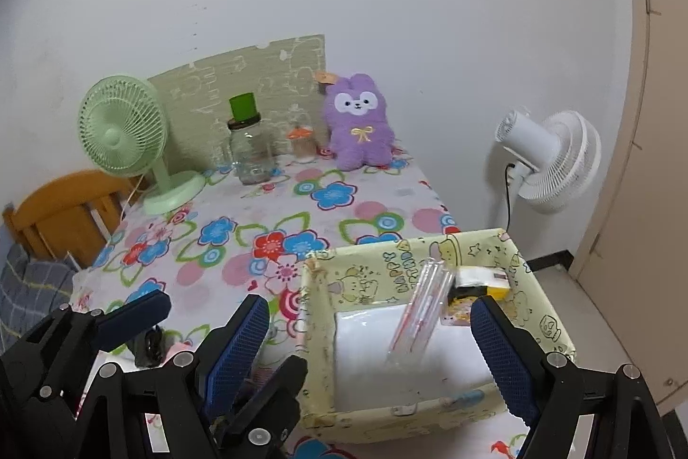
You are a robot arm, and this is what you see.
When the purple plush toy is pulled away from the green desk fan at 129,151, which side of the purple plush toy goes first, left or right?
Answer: Right
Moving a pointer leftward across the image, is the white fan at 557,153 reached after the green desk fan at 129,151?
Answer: No
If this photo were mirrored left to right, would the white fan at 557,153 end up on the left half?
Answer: Yes
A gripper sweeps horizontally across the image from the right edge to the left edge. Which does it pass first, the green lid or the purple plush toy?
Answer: The purple plush toy
